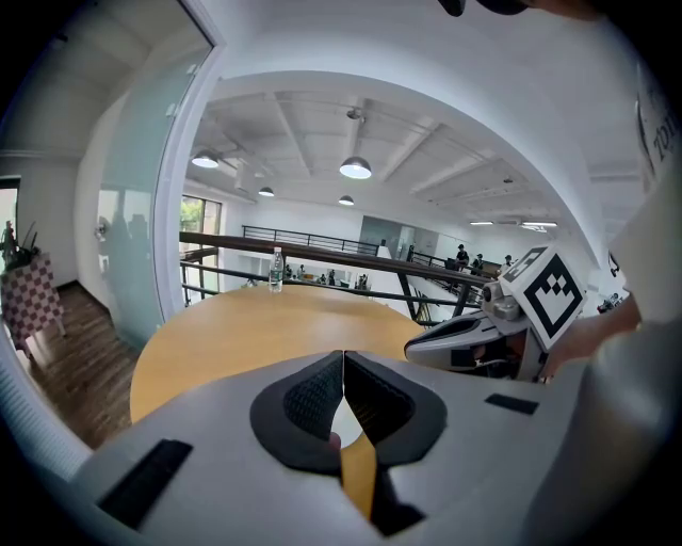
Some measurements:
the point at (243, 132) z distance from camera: 2975 mm.
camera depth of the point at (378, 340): 523 mm.
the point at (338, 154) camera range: 4347 mm.
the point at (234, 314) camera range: 518 mm.
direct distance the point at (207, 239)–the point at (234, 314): 720 mm.
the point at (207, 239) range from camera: 878 mm.
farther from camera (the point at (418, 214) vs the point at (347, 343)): The point at (418, 214).
